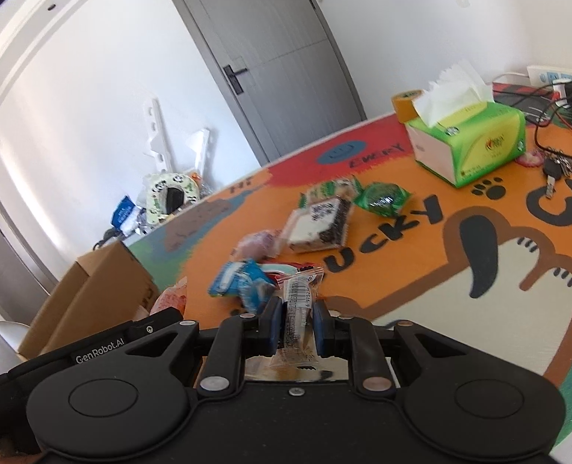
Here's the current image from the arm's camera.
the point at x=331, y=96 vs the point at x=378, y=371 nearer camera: point at x=378, y=371
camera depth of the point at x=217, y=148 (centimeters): 187
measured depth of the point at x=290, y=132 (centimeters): 189
